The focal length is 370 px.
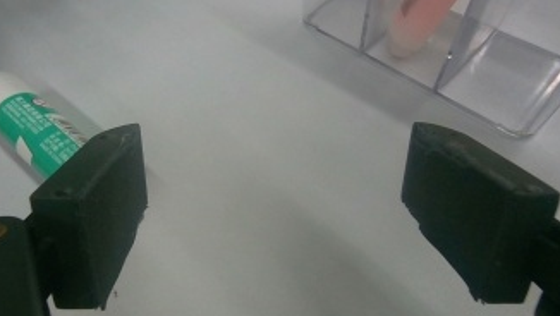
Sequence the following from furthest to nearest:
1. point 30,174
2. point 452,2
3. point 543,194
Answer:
point 30,174, point 452,2, point 543,194

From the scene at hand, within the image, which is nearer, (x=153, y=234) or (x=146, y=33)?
(x=153, y=234)

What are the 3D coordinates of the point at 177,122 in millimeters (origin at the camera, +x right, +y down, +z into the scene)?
(-50, -17, 177)

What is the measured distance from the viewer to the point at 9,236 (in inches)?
2.40

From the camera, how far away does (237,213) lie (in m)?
0.15

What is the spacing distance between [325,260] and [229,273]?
0.118 feet

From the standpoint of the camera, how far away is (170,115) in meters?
0.18

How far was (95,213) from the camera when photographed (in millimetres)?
69

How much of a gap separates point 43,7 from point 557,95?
0.972ft

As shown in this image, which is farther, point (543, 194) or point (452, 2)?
point (452, 2)

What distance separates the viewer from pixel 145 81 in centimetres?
19.3

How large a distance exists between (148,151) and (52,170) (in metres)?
0.04

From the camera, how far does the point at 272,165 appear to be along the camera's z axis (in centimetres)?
16.3

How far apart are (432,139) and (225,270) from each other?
87mm

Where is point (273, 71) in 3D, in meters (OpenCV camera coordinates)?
(-0.003, -0.045, 0.192)

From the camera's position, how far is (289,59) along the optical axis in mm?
196

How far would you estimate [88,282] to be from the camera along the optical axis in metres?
0.07
